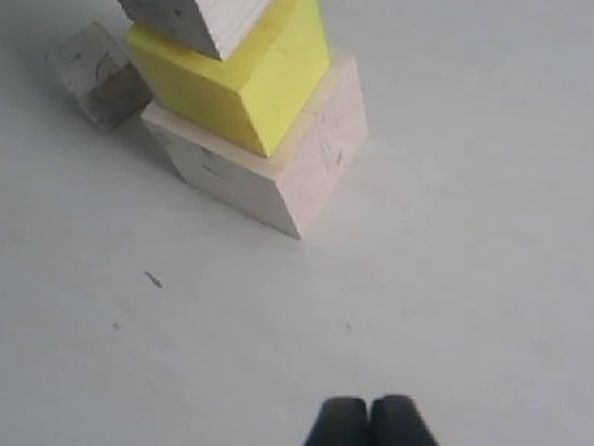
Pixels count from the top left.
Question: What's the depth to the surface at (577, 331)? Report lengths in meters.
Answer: 0.392 m

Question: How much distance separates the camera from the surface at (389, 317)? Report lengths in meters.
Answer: 0.414 m

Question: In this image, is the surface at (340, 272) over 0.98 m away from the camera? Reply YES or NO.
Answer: NO

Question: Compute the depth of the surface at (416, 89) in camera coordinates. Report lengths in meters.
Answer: 0.467 m

